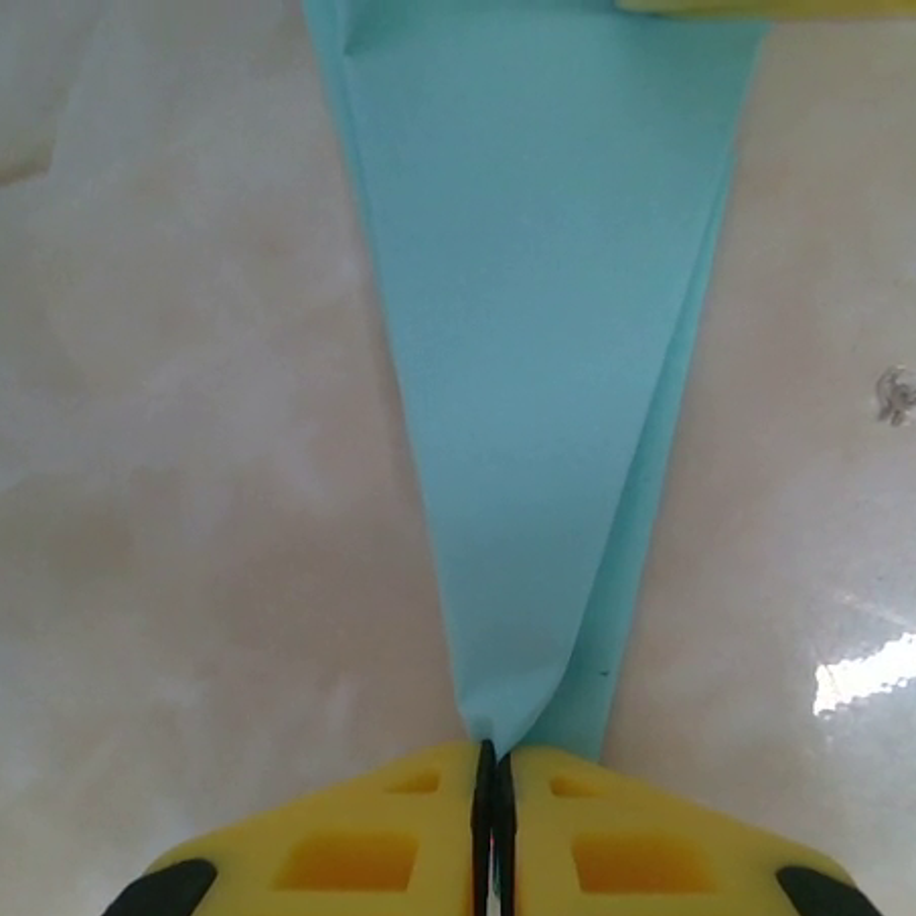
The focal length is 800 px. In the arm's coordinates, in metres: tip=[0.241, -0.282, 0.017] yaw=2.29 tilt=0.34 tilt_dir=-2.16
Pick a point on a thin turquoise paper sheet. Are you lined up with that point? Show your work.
Thin turquoise paper sheet: at (540, 146)
Going straight down, the gripper lands at: (500, 762)
Error right in the image ≈ 0.004 m
Error up in the image ≈ 0.072 m
Image right, in the arm's axes = (cos(yaw), sin(yaw)) = (cos(2.29), sin(2.29)) = (-0.659, 0.752)
Image up, in the arm's axes = (-sin(yaw), cos(yaw)) = (-0.752, -0.659)
Move = error right × image right + error up × image up = 0.004 × (-0.659, 0.752) + 0.072 × (-0.752, -0.659) = (-0.057, -0.044) m
Goal = tip + move = (0.241, -0.282) + (-0.057, -0.044) = (0.184, -0.326) m
Distance to move = √((-0.057)² + (-0.044)²) = 0.072 m
Lined up (within 0.02 m)? 0.072 ≥ 0.02, so no
